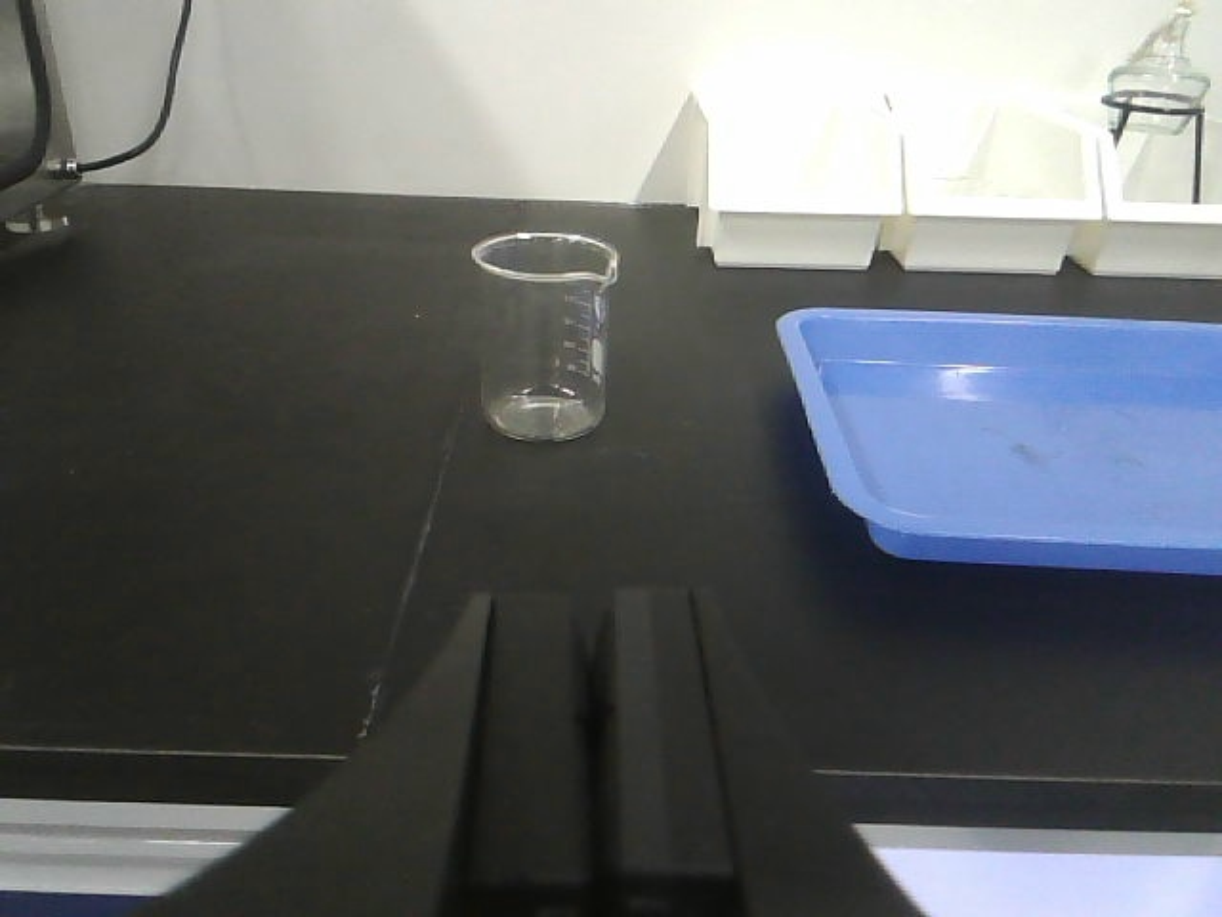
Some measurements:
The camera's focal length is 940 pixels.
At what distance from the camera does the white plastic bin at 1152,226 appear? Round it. approximately 30 inches
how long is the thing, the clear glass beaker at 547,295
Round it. approximately 5 inches
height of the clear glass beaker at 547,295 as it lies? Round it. approximately 4 inches
